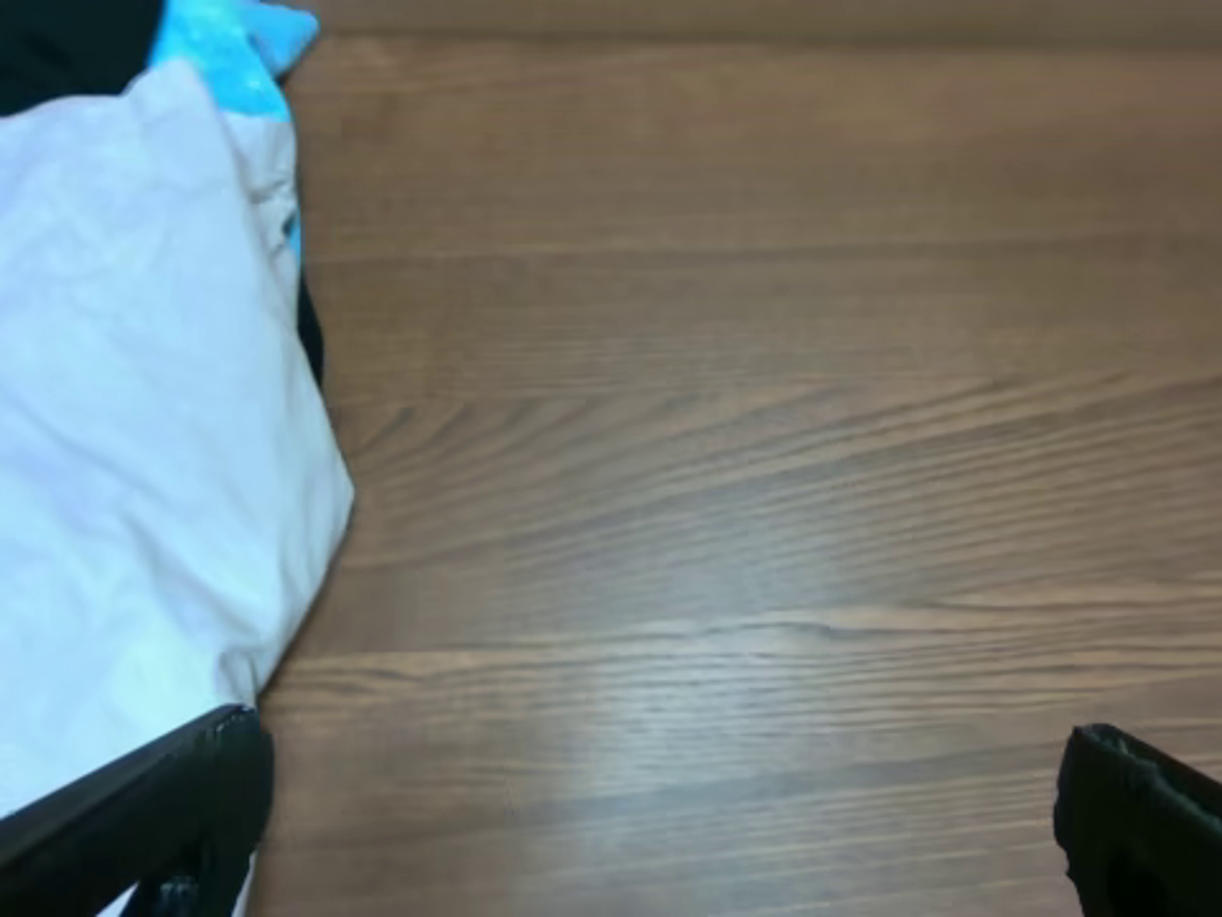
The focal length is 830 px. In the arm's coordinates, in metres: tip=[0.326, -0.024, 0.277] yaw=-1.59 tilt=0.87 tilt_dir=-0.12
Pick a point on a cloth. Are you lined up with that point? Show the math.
Cloth: pixel (103, 482)
Going straight down, the gripper lands at: (579, 799)
Gap right in the image ≈ -0.194 m
Gap up in the image ≈ 0.110 m
Image right, in the arm's axes = (cos(yaw), sin(yaw)) = (cos(-1.59), sin(-1.59)) = (-0.019, -1.000)
Image up, in the arm's axes = (-sin(yaw), cos(yaw)) = (1.000, -0.019)
Move = gap right × image right + gap up × image up = -0.194 × (-0.019, -1.000) + 0.110 × (1.000, -0.019) = (0.114, 0.192) m
Target = tip + move = (0.326, -0.024) + (0.114, 0.192) = (0.440, 0.168) m
Length of the move = √(0.114² + 0.192²) = 0.223 m
Lined up (within 0.02 m)? 0.223 ≥ 0.02, so no
